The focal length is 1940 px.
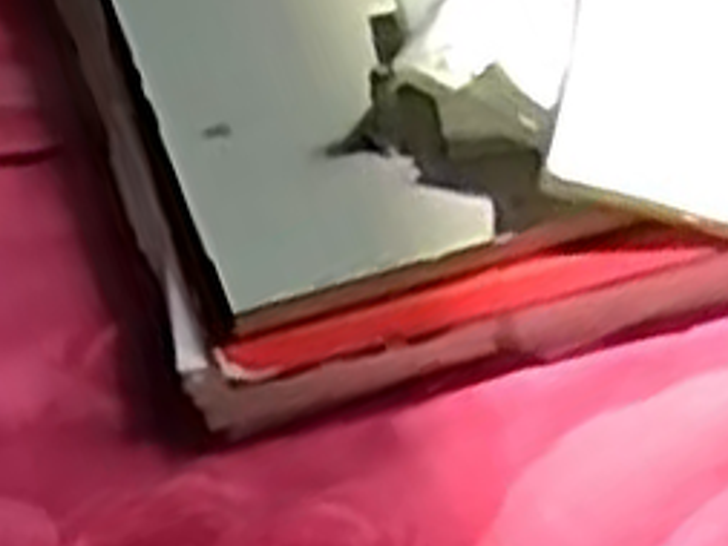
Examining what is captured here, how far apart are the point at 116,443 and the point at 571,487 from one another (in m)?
0.131

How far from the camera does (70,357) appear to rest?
22.73 inches

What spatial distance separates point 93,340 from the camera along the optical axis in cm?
58.5

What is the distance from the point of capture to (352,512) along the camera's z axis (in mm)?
515

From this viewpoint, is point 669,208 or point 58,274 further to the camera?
point 58,274

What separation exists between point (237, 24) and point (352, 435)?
0.561 feet

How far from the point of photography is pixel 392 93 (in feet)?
1.927

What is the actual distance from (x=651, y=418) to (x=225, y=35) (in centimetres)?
21.0

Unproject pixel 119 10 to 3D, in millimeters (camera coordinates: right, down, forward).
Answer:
(-85, -92, 678)

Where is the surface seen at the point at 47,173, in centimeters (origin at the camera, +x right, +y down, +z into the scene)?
(-10.7, -3.4, 65.9)

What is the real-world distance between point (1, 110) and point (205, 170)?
14.1cm

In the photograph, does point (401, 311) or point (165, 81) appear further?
point (165, 81)

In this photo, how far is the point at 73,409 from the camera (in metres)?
0.565

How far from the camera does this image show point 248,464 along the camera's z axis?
1.771 feet

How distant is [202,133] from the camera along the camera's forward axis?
1.954ft

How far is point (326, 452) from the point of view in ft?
1.763

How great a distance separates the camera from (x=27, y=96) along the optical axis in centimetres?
69.5

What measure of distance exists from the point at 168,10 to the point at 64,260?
0.323 ft

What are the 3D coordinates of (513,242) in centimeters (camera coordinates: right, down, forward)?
(4.2, -0.8, 54.1)

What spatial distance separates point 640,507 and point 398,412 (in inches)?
3.05
